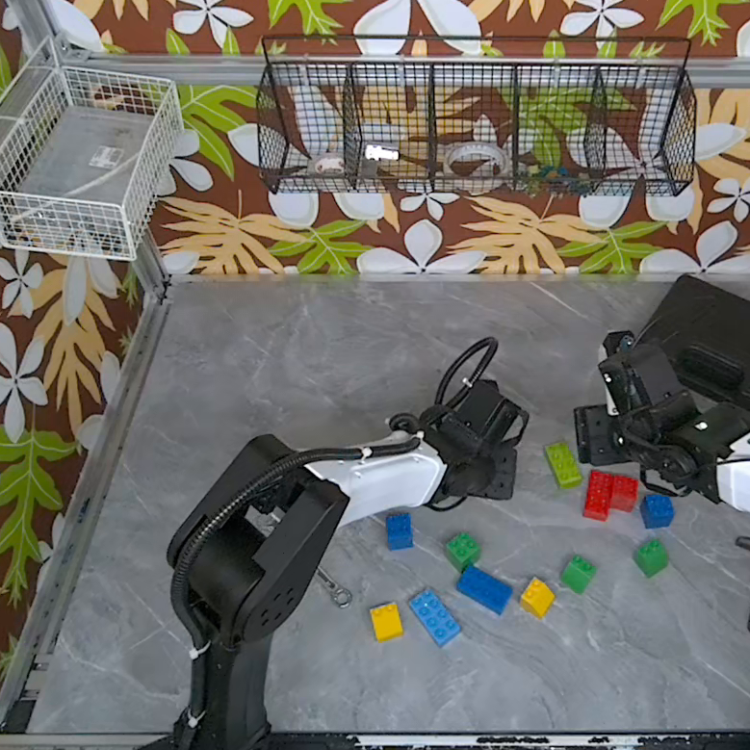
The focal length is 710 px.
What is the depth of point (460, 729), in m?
0.799
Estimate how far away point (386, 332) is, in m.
1.164
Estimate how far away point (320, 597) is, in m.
0.885
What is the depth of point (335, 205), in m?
1.156
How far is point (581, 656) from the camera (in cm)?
84.2
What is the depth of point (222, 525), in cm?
52.5
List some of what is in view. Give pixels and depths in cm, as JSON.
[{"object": "dark blue long brick", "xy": [495, 593], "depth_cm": 87.7}, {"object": "red long brick", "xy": [606, 494], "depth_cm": 94.9}, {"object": "black wire basket", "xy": [529, 116], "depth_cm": 97.8}, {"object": "yellow square brick", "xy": [387, 622], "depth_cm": 84.7}, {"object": "red square brick", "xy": [623, 491], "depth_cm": 93.9}, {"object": "yellow square brick", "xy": [538, 600], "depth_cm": 86.5}]
